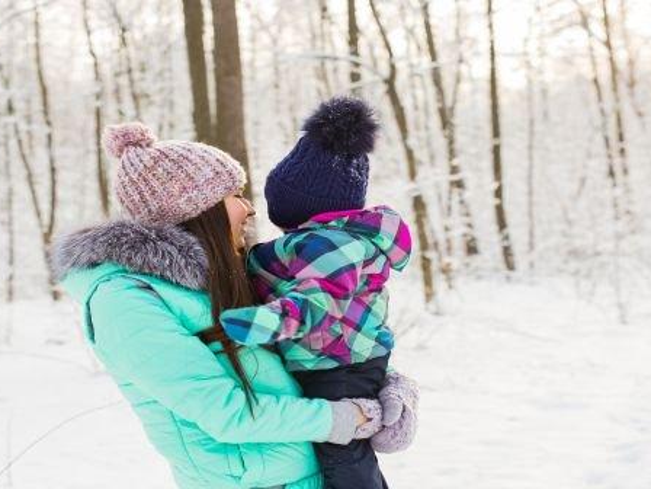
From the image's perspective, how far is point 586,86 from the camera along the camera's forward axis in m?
34.3

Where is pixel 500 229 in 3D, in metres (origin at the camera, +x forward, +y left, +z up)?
(14.97, -3.87, 0.34)

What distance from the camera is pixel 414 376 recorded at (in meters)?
6.40

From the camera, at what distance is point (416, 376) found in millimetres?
6403

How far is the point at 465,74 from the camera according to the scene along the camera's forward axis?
2435 centimetres

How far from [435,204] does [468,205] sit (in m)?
6.94

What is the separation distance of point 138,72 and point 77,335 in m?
13.5

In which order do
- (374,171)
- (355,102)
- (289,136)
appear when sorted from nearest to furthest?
1. (355,102)
2. (374,171)
3. (289,136)

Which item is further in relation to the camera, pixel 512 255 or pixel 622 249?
pixel 512 255

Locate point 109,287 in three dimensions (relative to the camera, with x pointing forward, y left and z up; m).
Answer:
(1.49, 0.48, -0.10)

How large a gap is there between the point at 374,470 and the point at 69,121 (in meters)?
33.2

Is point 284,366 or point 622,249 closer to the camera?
point 284,366

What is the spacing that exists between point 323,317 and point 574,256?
14.8 metres

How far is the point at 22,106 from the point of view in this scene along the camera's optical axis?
2480cm

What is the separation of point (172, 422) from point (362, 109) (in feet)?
3.13

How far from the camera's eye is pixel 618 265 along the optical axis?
33.3ft

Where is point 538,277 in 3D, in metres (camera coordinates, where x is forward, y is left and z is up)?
(14.03, -4.40, -0.68)

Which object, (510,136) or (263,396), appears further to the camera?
(510,136)

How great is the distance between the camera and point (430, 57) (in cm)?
1380

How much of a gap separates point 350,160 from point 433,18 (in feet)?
45.7

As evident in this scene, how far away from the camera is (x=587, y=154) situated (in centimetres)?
2351

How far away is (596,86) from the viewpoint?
16.7 metres

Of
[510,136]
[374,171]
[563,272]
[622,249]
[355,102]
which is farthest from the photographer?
[510,136]
